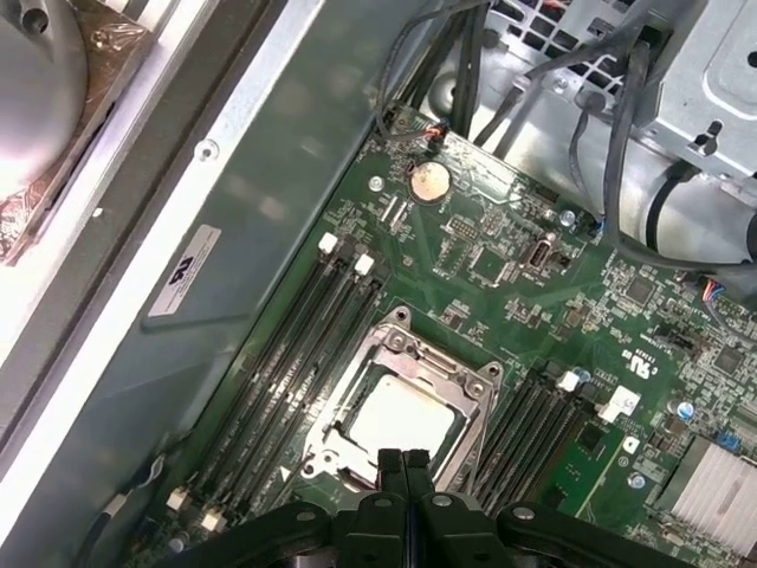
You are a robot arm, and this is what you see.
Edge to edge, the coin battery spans 2.0 centimeters.
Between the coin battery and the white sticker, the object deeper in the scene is the coin battery.
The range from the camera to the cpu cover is 23.7 centimeters.
